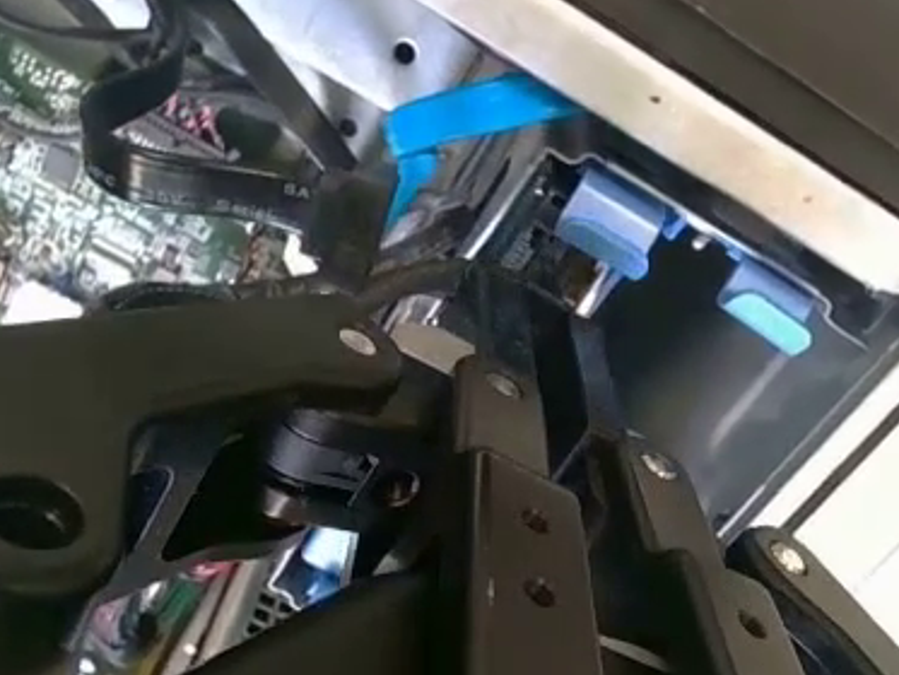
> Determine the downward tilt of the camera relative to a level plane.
roughly 63 deg
